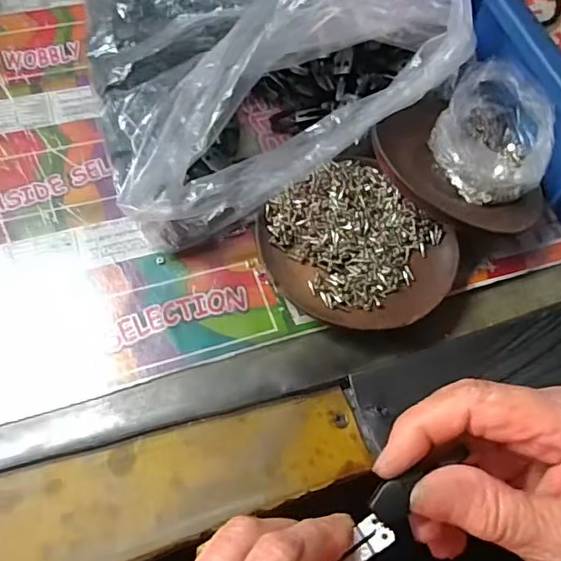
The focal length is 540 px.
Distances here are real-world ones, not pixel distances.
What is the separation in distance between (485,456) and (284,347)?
0.11m

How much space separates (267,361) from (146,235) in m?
0.11

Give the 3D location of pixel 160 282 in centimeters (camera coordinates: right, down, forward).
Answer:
(-6.8, 0.1, 30.6)

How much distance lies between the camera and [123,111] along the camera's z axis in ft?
1.09

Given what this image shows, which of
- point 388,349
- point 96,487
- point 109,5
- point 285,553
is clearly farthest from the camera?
point 109,5

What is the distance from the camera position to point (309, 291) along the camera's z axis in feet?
0.97

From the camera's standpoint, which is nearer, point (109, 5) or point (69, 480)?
point (69, 480)

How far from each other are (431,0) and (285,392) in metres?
0.26

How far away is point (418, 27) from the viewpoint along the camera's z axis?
34.5 cm

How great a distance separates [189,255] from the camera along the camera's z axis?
0.32 meters

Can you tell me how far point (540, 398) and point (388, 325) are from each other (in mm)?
110

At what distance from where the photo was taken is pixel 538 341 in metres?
0.30

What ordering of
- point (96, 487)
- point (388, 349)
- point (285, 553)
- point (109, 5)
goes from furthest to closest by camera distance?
point (109, 5)
point (388, 349)
point (96, 487)
point (285, 553)

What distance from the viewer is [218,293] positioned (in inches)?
12.08

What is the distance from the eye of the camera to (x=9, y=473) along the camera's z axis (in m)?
0.25

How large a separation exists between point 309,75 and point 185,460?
0.26 meters

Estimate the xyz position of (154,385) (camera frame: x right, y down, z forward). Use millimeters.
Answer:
(-65, 54, 276)

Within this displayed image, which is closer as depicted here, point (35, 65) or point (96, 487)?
point (96, 487)

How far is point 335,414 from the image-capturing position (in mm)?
281

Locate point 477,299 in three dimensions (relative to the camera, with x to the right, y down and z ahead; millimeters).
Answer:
(118, 11, 321)

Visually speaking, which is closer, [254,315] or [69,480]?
[69,480]

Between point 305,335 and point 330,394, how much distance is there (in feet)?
0.11

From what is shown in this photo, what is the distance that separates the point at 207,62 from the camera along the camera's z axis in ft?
1.02
